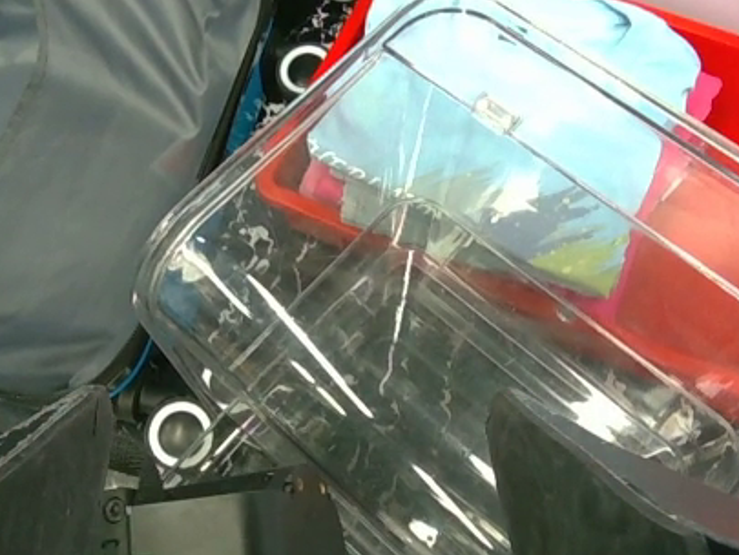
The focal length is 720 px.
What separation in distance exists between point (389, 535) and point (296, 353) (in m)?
0.074

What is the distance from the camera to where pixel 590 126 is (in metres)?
0.275

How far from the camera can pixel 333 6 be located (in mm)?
705

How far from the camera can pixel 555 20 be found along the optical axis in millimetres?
563

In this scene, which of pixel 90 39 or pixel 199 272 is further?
pixel 90 39

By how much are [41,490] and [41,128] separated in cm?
62.0

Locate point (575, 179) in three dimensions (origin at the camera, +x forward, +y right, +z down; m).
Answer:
(0.272, 0.075, -0.036)

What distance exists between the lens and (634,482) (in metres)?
0.096

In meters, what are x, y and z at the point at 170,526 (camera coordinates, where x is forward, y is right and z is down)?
(0.200, -0.058, 0.072)

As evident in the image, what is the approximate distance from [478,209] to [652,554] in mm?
207

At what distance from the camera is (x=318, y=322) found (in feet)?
0.889

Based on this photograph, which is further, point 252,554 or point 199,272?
point 199,272

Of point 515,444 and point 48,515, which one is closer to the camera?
point 48,515

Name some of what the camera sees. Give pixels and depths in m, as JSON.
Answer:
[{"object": "suitcase wheels", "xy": [305, 62], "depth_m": 0.630}]

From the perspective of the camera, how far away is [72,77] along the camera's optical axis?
2.157 ft

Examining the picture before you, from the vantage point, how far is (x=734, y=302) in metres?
0.258

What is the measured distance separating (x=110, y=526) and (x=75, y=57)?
1.870ft

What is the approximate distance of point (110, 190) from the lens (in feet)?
2.026
